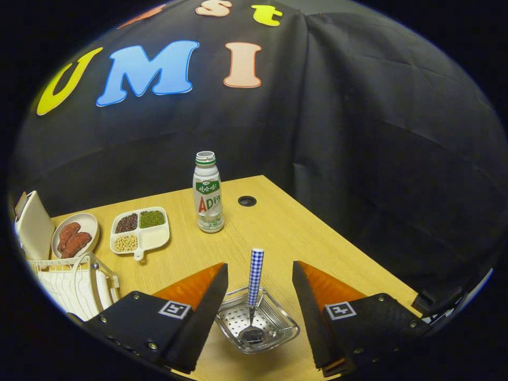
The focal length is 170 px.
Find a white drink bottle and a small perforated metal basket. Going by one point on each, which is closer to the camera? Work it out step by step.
White drink bottle: at (207, 193), depth ≈ 31.0 cm
Small perforated metal basket: at (281, 323), depth ≈ 18.5 cm
Comparison: 18.5 < 31.0
Closer: small perforated metal basket
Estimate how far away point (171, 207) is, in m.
0.44
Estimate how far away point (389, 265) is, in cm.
60.6
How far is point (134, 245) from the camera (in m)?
0.28
